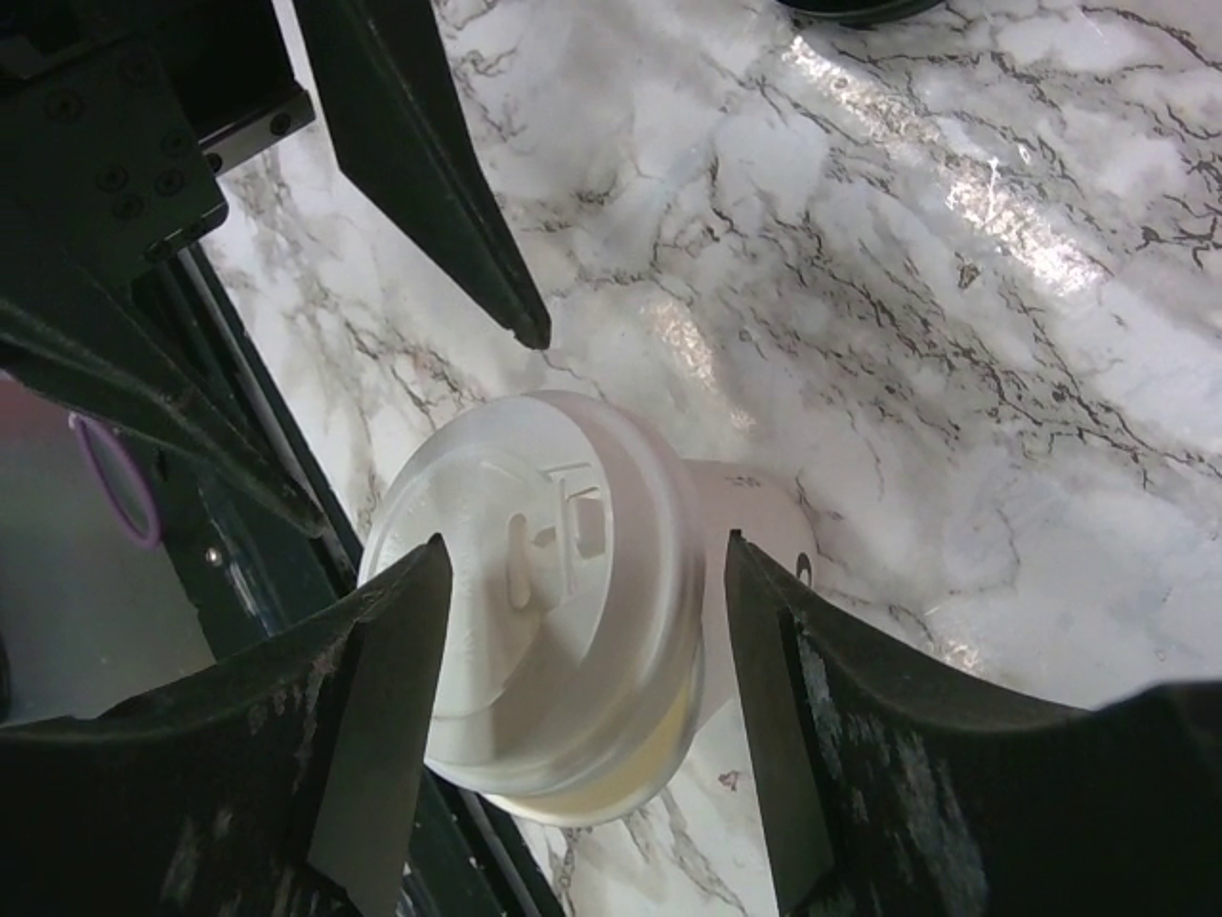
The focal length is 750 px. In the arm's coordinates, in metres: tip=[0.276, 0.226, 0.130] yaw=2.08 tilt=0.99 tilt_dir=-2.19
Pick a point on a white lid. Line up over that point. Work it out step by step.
White lid: at (562, 507)
Where the gripper would land: (585, 561)
Gap right in the picture ≈ -0.003 m
Gap up in the picture ≈ 0.011 m
Picture right, in the arm's axes = (cos(yaw), sin(yaw)) = (cos(2.08), sin(2.08)) = (-0.487, 0.873)
Picture up, in the arm's axes = (-sin(yaw), cos(yaw)) = (-0.873, -0.487)
Move = gap right × picture right + gap up × picture up = -0.003 × (-0.487, 0.873) + 0.011 × (-0.873, -0.487) = (-0.008, -0.008) m
Goal = tip + move = (0.276, 0.226) + (-0.008, -0.008) = (0.268, 0.218) m
Distance to move = √((-0.008)² + (-0.008)²) = 0.011 m
Lined up to begin with (within 0.02 m)? 0.011 < 0.02, so yes
